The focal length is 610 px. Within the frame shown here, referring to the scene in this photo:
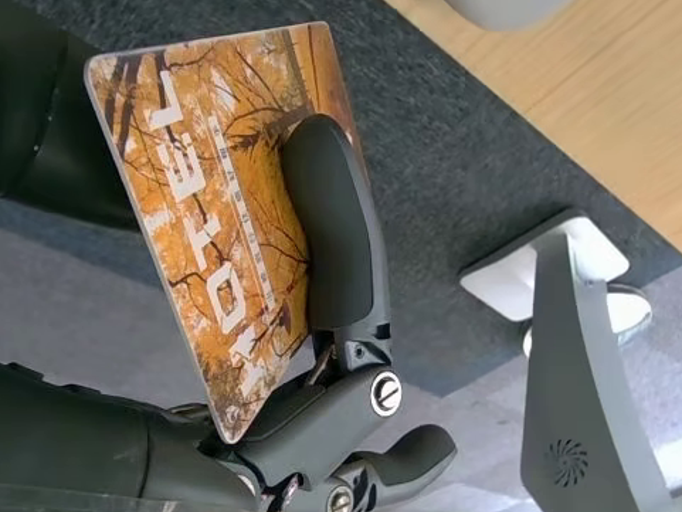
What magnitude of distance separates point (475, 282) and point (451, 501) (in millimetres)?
1851

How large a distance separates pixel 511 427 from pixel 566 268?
3.844ft

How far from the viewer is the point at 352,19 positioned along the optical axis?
99.9 centimetres

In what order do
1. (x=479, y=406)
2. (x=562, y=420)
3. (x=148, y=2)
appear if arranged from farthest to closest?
(x=479, y=406) > (x=562, y=420) > (x=148, y=2)

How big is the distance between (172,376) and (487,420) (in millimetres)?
1159

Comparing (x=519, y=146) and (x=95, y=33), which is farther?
(x=519, y=146)

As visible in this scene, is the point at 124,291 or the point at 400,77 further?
the point at 124,291

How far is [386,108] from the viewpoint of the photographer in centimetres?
113.9

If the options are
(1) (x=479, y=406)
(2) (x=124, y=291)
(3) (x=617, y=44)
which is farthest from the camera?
(1) (x=479, y=406)

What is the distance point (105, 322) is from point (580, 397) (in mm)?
1146

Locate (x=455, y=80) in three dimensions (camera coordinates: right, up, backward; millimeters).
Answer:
(205, 312, -1105)

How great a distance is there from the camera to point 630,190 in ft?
0.842

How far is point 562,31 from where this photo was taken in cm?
19.9

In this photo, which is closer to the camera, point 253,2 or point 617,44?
point 617,44

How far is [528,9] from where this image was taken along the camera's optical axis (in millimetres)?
160

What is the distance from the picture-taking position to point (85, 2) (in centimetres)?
93.4

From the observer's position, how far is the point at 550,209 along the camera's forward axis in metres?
1.389

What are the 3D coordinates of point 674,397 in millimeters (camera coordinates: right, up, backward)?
(1270, -541, -2291)

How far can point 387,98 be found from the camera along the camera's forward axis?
1.124 m

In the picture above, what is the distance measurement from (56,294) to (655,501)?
136.4cm

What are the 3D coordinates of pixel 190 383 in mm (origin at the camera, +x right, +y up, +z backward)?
(-456, -389, -1834)

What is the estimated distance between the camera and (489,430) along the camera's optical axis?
231.6cm

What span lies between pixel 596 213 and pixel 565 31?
4.335ft
